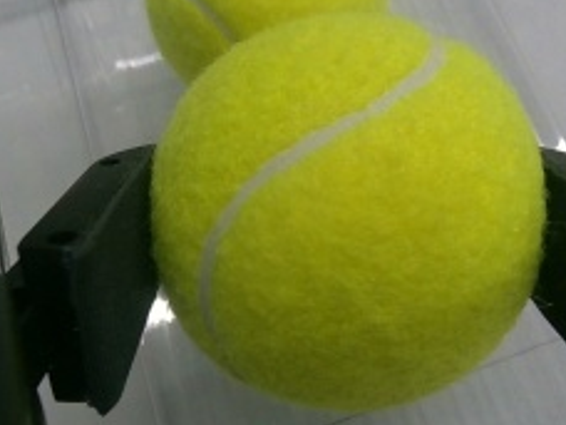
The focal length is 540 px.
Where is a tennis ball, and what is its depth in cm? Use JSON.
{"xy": [351, 210], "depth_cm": 7.7}
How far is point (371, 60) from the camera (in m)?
0.082
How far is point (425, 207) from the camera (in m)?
0.078
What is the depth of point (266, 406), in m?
0.149
